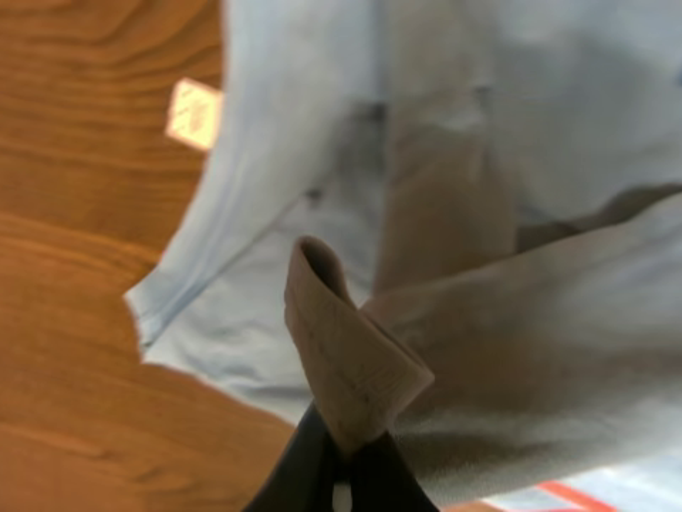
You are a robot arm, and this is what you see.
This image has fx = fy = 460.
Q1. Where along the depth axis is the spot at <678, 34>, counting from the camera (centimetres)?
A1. 15.6 centimetres

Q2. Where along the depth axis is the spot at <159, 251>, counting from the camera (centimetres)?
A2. 24.5 centimetres

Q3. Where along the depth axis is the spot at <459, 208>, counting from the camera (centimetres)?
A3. 18.9 centimetres

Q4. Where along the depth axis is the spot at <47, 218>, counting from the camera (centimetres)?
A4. 25.7 centimetres

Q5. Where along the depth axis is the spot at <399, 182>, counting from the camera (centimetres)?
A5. 19.5 centimetres

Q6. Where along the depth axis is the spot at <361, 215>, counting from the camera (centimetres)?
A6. 20.7 centimetres

